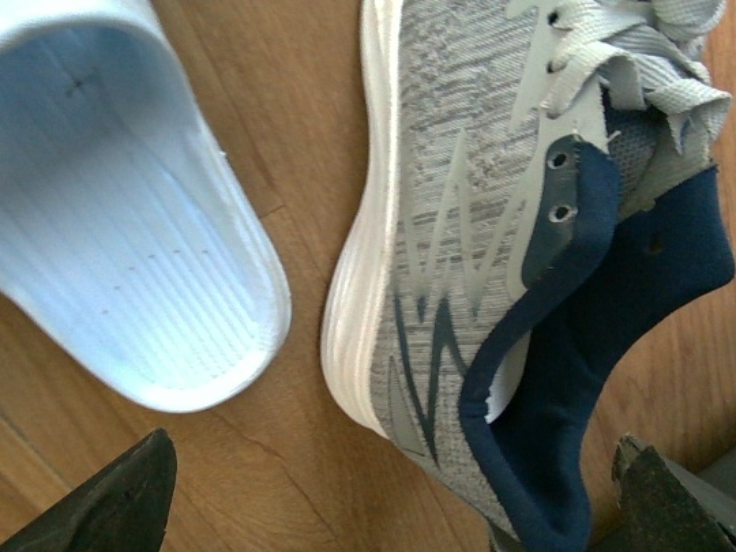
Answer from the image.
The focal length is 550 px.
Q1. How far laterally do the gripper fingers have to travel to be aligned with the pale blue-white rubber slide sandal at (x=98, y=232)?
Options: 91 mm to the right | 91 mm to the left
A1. 91 mm to the left

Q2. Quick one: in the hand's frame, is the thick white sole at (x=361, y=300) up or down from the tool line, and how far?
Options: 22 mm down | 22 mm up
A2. 22 mm down

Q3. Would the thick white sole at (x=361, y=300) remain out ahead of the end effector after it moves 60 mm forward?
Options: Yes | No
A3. Yes

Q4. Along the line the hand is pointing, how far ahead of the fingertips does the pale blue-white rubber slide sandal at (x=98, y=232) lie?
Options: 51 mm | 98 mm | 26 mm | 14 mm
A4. 98 mm

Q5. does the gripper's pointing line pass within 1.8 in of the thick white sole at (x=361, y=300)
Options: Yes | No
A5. Yes

